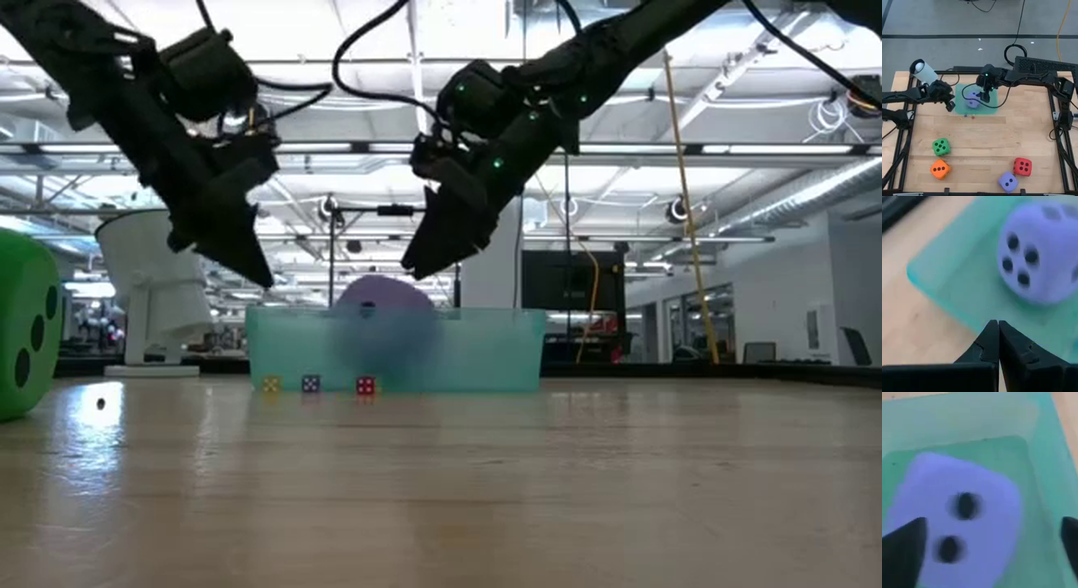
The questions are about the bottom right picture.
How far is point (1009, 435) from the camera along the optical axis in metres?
0.258

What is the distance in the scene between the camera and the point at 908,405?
23.7 centimetres

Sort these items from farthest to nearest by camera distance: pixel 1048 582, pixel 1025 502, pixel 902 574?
pixel 1025 502 > pixel 1048 582 > pixel 902 574

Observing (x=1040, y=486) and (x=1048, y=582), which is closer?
(x=1048, y=582)

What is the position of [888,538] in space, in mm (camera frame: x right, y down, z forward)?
(-33, 17, 80)

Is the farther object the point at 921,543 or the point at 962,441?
the point at 962,441

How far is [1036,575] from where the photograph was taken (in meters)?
0.207

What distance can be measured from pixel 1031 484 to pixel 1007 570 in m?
0.087

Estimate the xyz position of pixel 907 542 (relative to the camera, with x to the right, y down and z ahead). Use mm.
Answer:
(-26, 19, 81)

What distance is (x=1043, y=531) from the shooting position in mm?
220

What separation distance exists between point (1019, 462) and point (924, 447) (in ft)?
0.347

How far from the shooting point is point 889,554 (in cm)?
6.9

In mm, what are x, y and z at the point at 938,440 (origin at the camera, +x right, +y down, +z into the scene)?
(-47, -55, 254)

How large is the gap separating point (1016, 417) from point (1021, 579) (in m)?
0.164

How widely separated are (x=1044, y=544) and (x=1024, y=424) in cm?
12.8

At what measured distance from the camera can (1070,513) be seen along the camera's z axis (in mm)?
225

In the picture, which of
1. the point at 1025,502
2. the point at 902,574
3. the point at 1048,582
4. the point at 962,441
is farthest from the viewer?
the point at 962,441

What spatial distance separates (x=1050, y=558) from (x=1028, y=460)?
0.332 feet

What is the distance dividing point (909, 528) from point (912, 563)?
1.4 cm

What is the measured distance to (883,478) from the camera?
0.240m

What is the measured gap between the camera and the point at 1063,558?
0.211 meters

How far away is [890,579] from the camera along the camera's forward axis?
6.9cm

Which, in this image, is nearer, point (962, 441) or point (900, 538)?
point (900, 538)
